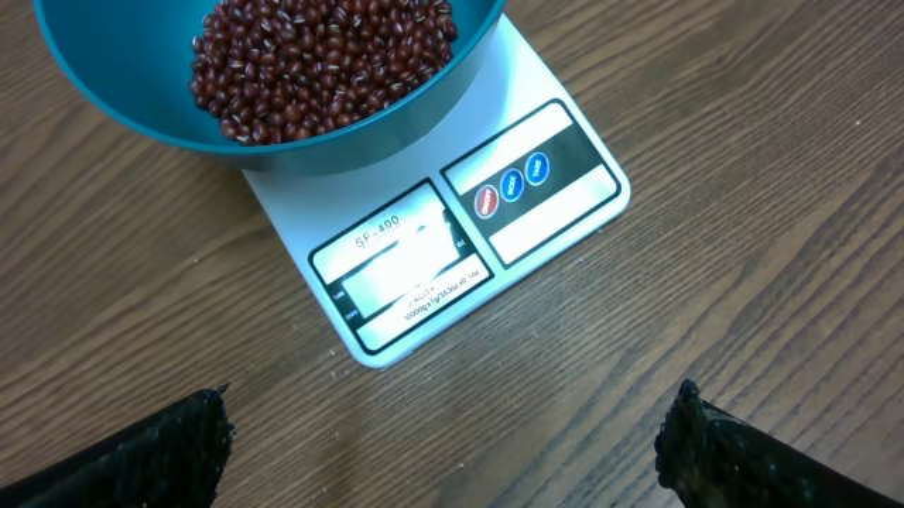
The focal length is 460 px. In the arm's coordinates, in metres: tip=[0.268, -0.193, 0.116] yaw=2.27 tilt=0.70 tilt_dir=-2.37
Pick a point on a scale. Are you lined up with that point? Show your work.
Scale: at (415, 233)
Spot straight below the gripper: (468, 389)
Offset right in the image ≈ -0.023 m
Offset up in the image ≈ 0.070 m
Image right, in the arm's axes = (cos(yaw), sin(yaw)) = (cos(2.27), sin(2.27)) = (-0.644, 0.765)
Image up, in the arm's axes = (-sin(yaw), cos(yaw)) = (-0.765, -0.644)
Move = offset right · image right + offset up · image up = -0.023 · (-0.644, 0.765) + 0.070 · (-0.765, -0.644) = (-0.039, -0.063) m
New position = tip + move = (0.268, -0.193) + (-0.039, -0.063) = (0.229, -0.256) m
Length of the move = √((-0.039)² + (-0.063)²) = 0.074 m
Lined up (within 0.02 m)? 0.074 ≥ 0.02, so no
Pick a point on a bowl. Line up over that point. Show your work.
Bowl: at (117, 41)
Spot straight below the gripper: (468, 389)
Offset right in the image ≈ -0.132 m
Offset up in the image ≈ 0.131 m
Image right, in the arm's axes = (cos(yaw), sin(yaw)) = (cos(2.27), sin(2.27)) = (-0.644, 0.765)
Image up, in the arm's axes = (-sin(yaw), cos(yaw)) = (-0.765, -0.644)
Move = offset right · image right + offset up · image up = -0.132 · (-0.644, 0.765) + 0.131 · (-0.765, -0.644) = (-0.015, -0.185) m
New position = tip + move = (0.268, -0.193) + (-0.015, -0.185) = (0.253, -0.378) m
Length of the move = √((-0.015)² + (-0.185)²) = 0.186 m
Lined up before the move (within 0.02 m)? 0.186 ≥ 0.02, so no
